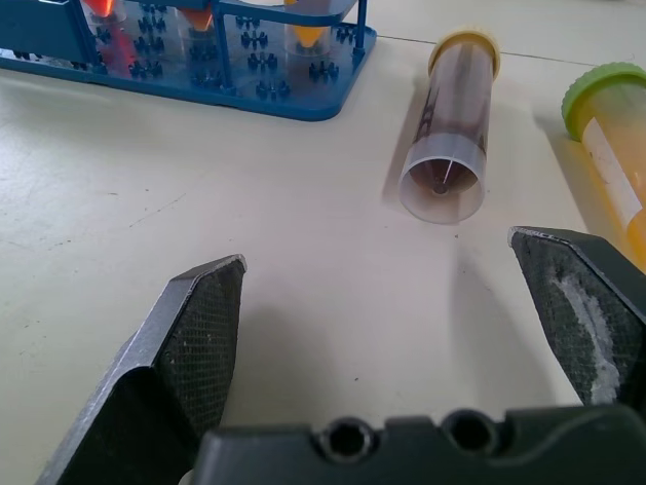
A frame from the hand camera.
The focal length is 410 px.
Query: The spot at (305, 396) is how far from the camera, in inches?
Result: 3.8 inches.
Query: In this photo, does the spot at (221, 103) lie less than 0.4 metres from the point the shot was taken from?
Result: Yes.
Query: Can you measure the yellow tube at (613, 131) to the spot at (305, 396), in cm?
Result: 15.5 centimetres.
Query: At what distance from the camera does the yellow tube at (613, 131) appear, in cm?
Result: 15.7 centimetres.
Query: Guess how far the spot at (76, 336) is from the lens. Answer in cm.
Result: 10.6 centimetres.
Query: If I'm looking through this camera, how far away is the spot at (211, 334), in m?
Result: 0.077 metres.
